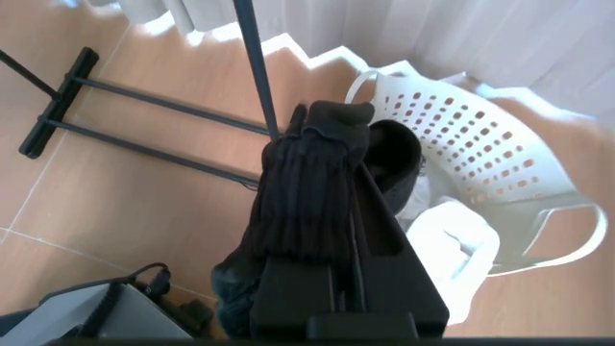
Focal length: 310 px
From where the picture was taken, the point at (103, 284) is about 0.605 metres away.
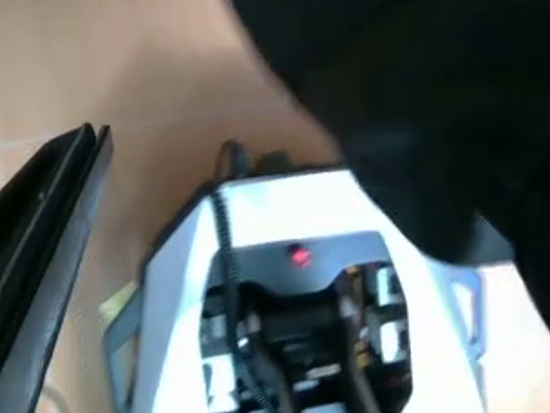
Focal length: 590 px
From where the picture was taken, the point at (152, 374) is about 0.924 metres away.
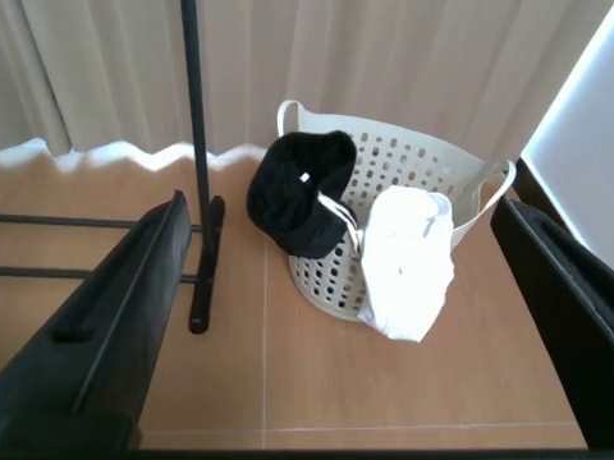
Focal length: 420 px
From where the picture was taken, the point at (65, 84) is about 1.091 metres away.
